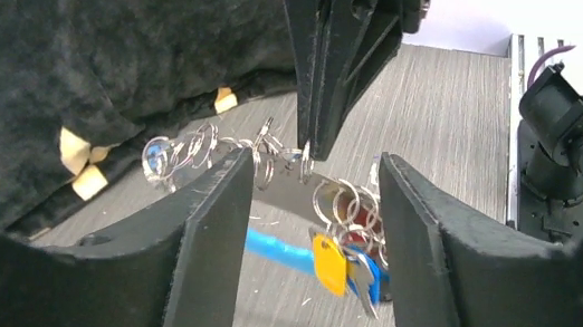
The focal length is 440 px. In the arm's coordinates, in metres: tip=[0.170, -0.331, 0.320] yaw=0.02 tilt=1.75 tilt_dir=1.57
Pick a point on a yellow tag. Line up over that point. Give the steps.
Yellow tag: at (328, 258)
Where the gripper would land: (329, 279)
Offset right in the image ≈ 0.001 m
Offset up in the image ≈ 0.007 m
Image right, in the arm's axes = (cos(yaw), sin(yaw)) = (cos(0.02), sin(0.02)) = (1.000, 0.020)
Image up, in the arm's axes = (-sin(yaw), cos(yaw)) = (-0.020, 1.000)
Move = offset right × image right + offset up × image up = 0.001 × (1.000, 0.020) + 0.007 × (-0.020, 1.000) = (0.001, 0.007) m
New position = tip + move = (0.170, -0.331) + (0.001, 0.007) = (0.171, -0.324) m
Distance to move = √(0.001² + 0.007²) = 0.007 m
Already lined up (within 0.02 m)? 0.007 < 0.02, so yes
